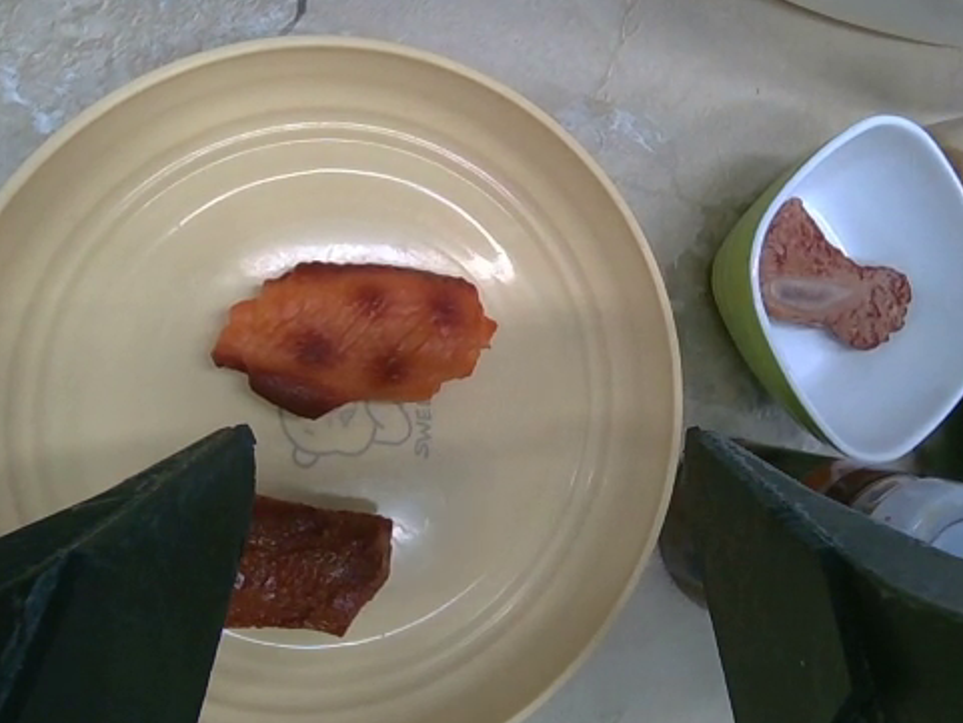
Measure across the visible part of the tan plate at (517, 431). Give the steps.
True size: about 19.6 cm
Edges: (36, 152), (590, 650)
Size in the image = sqrt((590 - 36)^2 + (650 - 152)^2) = 745 px
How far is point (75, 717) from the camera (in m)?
0.085
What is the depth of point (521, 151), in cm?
23.6
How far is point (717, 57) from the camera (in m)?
0.287
